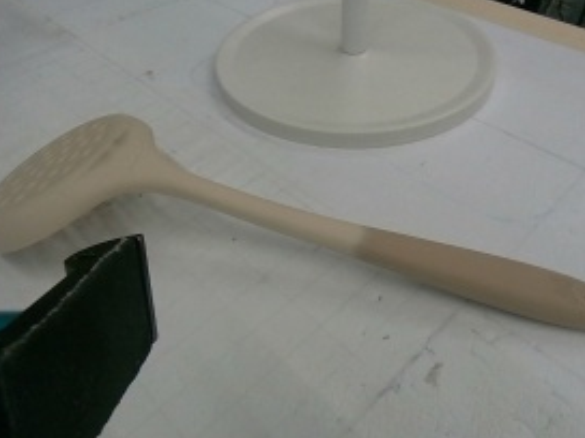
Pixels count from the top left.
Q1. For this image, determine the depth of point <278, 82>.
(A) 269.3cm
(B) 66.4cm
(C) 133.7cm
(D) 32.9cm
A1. (D)

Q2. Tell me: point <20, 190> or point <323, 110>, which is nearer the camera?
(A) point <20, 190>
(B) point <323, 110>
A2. (A)

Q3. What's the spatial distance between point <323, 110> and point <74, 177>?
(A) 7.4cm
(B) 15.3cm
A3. (B)

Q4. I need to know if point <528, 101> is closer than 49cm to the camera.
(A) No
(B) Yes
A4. (B)

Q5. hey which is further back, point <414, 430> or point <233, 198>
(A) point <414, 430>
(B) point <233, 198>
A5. (B)

